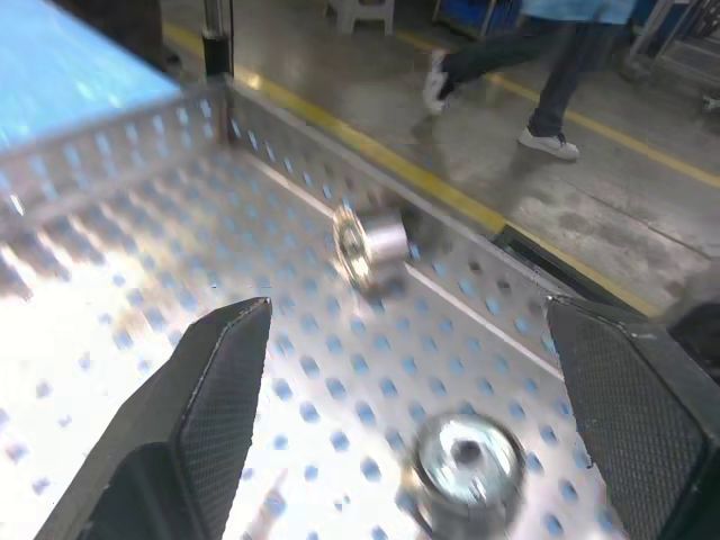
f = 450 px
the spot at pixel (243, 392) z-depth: 8.2 cm
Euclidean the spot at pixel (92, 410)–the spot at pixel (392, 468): 11.2 cm
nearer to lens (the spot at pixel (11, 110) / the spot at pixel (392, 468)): the spot at pixel (392, 468)
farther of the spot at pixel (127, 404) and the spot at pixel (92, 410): the spot at pixel (92, 410)
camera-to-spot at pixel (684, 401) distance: 6.2 cm
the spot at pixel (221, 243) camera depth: 22.5 cm
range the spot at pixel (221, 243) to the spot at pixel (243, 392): 15.5 cm
